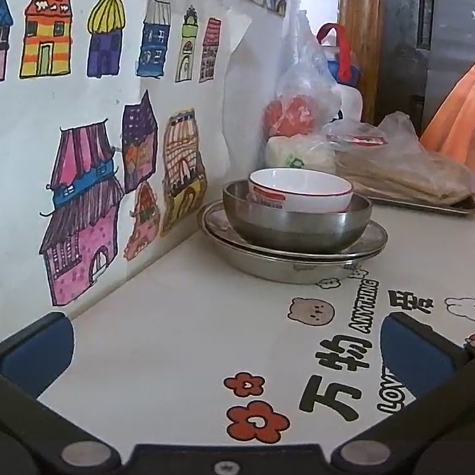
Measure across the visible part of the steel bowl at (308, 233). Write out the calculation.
Physical size ~ 11.7 cm
Edges: (225, 210), (365, 228)
Size in the image = sqrt((365 - 225)**2 + (228 - 210)**2) = 141 px
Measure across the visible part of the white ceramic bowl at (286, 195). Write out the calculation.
Physical size ~ 8.2 cm
Edges: (249, 186), (352, 194)
Size in the image = sqrt((352 - 249)**2 + (194 - 186)**2) = 103 px
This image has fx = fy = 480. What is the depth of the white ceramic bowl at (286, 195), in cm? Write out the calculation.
Depth = focal length * physical size / size in the image = 480 * 8.2 / 103 = 38.2 cm
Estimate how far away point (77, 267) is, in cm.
29.7
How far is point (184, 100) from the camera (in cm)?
41.3
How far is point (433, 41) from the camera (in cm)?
90.3
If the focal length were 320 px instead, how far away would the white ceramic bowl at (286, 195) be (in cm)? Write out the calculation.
Depth = focal length * physical size / size in the image = 320 * 8.2 / 103 = 25.5 cm
